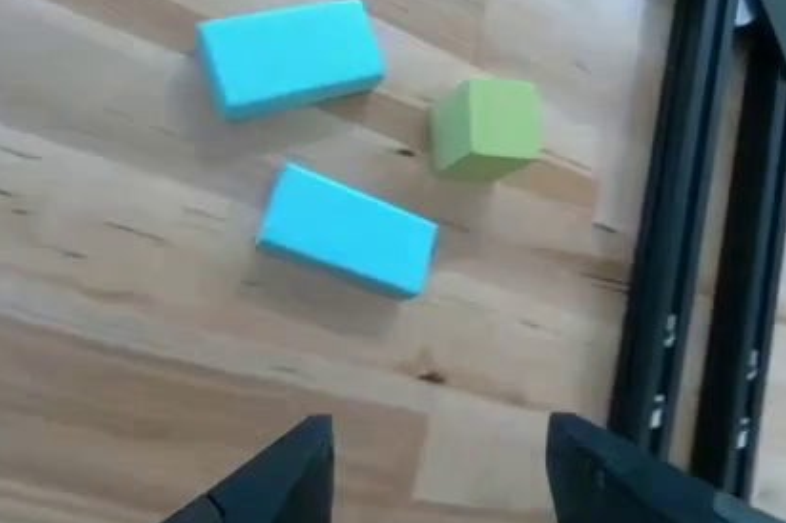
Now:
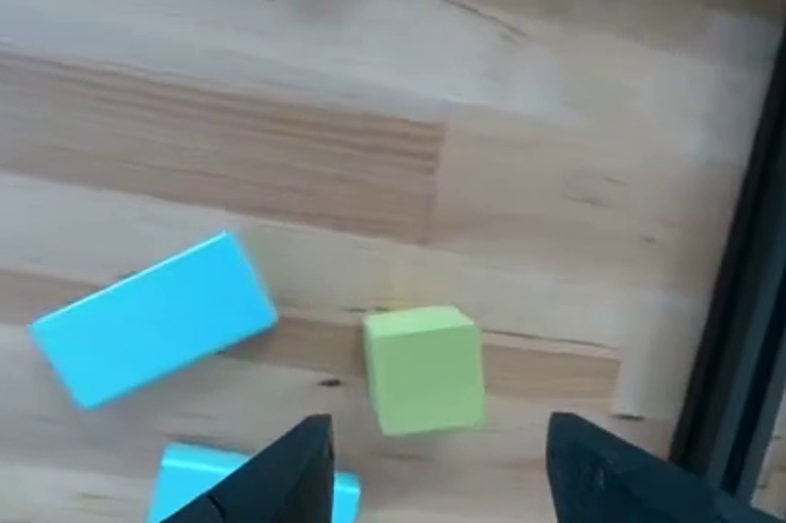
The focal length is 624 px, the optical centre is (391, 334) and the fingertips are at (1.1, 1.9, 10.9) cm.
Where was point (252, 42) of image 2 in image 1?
out of view
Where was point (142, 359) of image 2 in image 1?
[288, 70]
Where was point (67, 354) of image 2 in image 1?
[228, 50]
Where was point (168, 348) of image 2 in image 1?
[302, 72]
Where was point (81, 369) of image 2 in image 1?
[237, 65]
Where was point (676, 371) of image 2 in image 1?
[633, 199]
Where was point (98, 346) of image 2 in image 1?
[255, 51]
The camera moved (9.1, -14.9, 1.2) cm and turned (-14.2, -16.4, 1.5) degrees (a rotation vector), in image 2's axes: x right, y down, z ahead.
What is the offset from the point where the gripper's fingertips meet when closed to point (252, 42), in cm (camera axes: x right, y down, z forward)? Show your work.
Match in image 1: out of view, so can't triangulate
Depth ≈ 18.1 cm
Right of the camera = (x - centre x) · depth / focal length = (252 - 391) · 18.1 / 624 = -4.0 cm
Down from the camera = (y - centre y) · depth / focal length = (42 - 334) · 18.1 / 624 = -8.5 cm
Offset = (right, down, depth) - fingertips = (-4.0, -8.5, 18.1) - (1.1, 1.9, 10.9) = (-5.1, -10.4, 7.2) cm
Between the fingers? no
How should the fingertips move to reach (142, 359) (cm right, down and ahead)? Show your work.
Match in image 1: (288, 70)
Lens distortion: small
With the camera's turn undone = (288, 70) rotated by (14.2, 16.4, -1.5) degrees = (457, -135)
Parallax in y = -135 - 359 = -494 px
Pixels from centre = -135 - 334 = -469 px
Depth = (focal length · move down - pixels from centre · move ahead) / parallax = (624 · (-14.9) - (-469) · 1.2) / (-494) = (-9297.6 - (-562.8)) / (-494) = -8734.8 / (-494) = 17.7 cm
Right of the camera = (x - centre x) · depth / focal length = (142 - 391) · 17.7 / 624 = -7.1 cm
Down from the camera = (y - centre y) · depth / focal length = (359 - 334) · 17.7 / 624 = 0.7 cm
Offset = (right, down, depth) - fingertips = (-7.1, 0.7, 17.7) - (1.1, 1.9, 10.9) = (-8.2, -1.2, 6.8) cm
Between the fingers? no
